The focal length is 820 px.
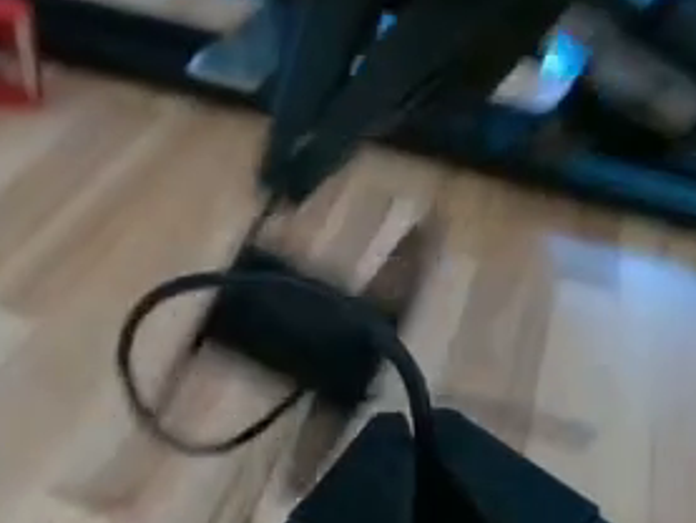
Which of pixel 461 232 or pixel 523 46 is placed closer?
pixel 523 46

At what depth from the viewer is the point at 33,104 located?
1.722 ft

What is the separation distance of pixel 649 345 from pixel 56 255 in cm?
30.5

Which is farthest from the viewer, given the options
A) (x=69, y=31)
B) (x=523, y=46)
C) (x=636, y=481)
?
(x=69, y=31)

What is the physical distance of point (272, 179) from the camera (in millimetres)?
173

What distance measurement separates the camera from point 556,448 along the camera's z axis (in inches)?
13.87

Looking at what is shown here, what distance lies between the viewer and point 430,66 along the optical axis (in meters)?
0.186

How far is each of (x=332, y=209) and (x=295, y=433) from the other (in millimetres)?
168

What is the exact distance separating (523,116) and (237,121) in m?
0.187

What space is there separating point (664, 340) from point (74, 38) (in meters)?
0.431

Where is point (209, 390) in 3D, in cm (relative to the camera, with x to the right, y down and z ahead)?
(-6.1, 5.7, 35.3)

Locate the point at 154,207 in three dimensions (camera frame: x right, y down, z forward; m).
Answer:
(-0.108, -0.030, 0.454)

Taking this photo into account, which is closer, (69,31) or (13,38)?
(13,38)

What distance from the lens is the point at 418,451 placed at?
0.089m

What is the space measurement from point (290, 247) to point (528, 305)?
13.0 centimetres

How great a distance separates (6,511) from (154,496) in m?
0.054

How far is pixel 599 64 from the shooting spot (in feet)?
0.704

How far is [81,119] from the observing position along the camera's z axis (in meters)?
0.520

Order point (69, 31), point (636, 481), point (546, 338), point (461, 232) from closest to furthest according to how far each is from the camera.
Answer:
1. point (636, 481)
2. point (546, 338)
3. point (461, 232)
4. point (69, 31)

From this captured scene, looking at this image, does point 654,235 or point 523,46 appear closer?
point 523,46

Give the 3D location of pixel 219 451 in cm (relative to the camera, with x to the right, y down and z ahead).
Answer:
(-5.3, 7.8, 32.8)

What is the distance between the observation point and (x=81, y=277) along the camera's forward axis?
1.315ft

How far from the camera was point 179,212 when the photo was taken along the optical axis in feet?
1.491
